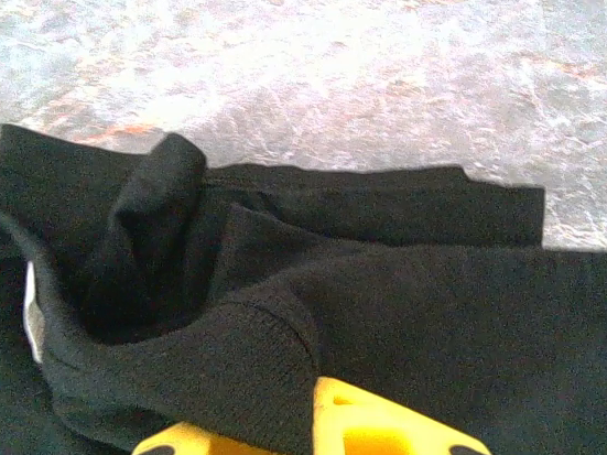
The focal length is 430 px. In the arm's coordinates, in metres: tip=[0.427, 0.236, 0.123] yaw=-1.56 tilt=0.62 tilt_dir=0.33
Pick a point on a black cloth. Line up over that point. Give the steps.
Black cloth: at (203, 290)
Spot straight below the gripper: (343, 363)
Offset right in the picture ≈ -0.065 m
Offset up in the picture ≈ 0.024 m
Picture right, in the arm's axes = (cos(yaw), sin(yaw)) = (cos(-1.56), sin(-1.56)) = (0.011, -1.000)
Picture up, in the arm's axes = (-sin(yaw), cos(yaw)) = (1.000, 0.011)
Move = offset right × picture right + offset up × picture up = -0.065 × (0.011, -1.000) + 0.024 × (1.000, 0.011) = (0.023, 0.065) m
Goal = tip + move = (0.427, 0.236) + (0.023, 0.065) = (0.450, 0.301) m
Distance to move = √(0.023² + 0.065²) = 0.069 m
Lined up before moving (within 0.02 m)? 0.069 ≥ 0.02, so no
